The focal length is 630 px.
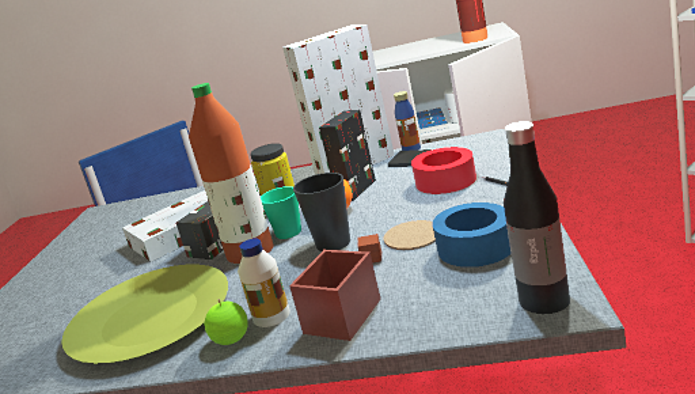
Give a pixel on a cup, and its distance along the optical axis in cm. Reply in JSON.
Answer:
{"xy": [325, 209], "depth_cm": 102.0}

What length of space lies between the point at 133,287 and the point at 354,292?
44.4 cm

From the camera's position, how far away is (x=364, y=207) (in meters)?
1.20

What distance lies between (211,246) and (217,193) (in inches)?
5.16

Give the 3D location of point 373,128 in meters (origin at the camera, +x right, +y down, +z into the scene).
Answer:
(0.057, -0.150, 1.380)

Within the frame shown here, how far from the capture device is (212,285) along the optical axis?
3.306 ft

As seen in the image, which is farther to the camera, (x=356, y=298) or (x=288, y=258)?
(x=288, y=258)

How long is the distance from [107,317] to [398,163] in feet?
2.17

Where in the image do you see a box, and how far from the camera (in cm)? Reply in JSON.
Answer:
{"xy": [337, 87], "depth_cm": 131.2}

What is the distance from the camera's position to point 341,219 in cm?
104.1

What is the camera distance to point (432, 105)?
2589mm

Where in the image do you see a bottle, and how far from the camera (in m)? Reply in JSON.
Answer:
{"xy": [262, 285], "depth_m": 0.864}

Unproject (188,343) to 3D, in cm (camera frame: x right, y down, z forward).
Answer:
(-22.8, 20.8, 89.2)

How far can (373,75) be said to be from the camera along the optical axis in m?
1.35

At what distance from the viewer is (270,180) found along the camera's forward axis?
1.22m

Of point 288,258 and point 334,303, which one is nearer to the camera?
point 334,303

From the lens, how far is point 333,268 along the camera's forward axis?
90.4cm

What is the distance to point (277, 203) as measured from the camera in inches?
43.51

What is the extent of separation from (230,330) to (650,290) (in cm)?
181.5
